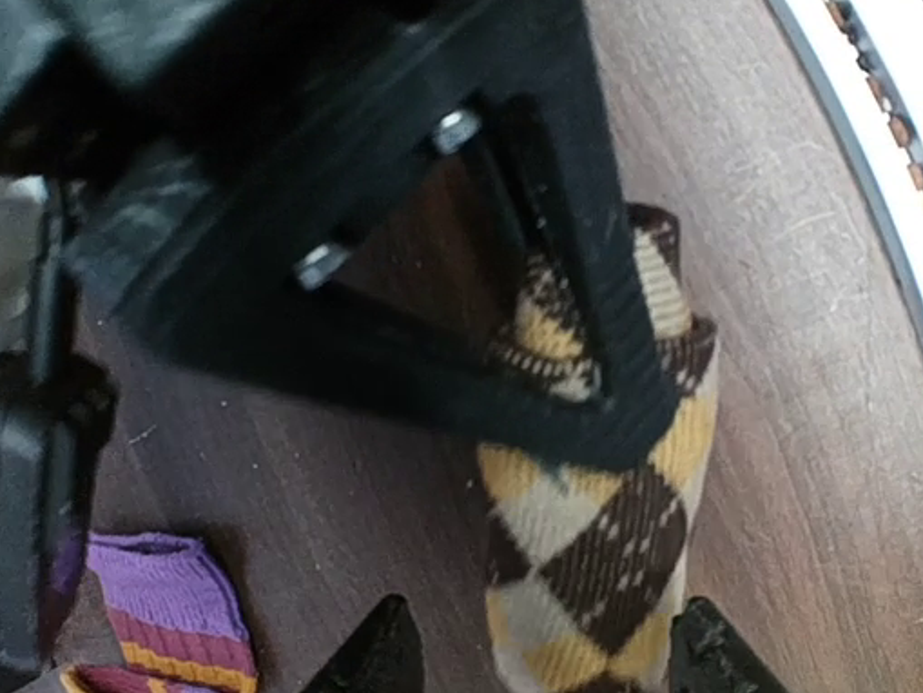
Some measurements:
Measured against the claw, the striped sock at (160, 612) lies left.
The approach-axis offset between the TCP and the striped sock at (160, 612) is 5.5 cm.
